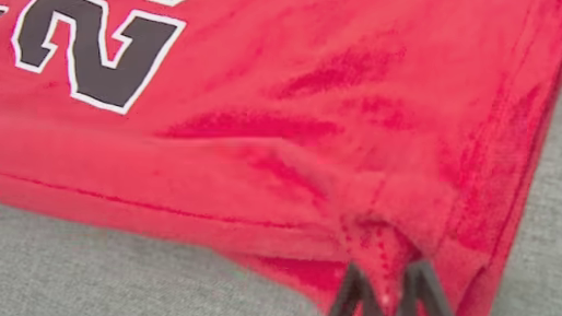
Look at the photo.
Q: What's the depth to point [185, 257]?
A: Roughly 7.2 in.
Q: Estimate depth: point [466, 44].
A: Roughly 6.8 in.
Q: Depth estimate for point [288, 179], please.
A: Roughly 6.2 in.
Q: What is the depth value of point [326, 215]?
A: Roughly 5.6 in.
